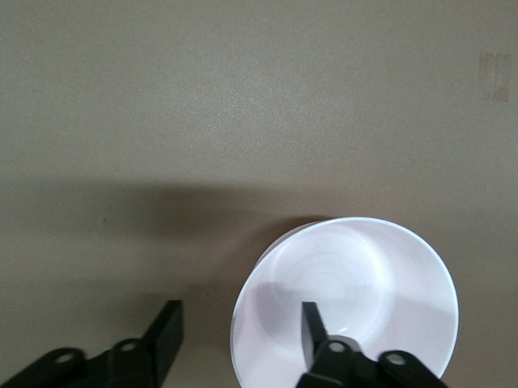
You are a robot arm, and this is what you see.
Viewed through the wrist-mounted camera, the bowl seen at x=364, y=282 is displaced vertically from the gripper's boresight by 6mm up.
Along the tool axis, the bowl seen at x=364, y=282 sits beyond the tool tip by 34mm.
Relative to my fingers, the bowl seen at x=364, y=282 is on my right.
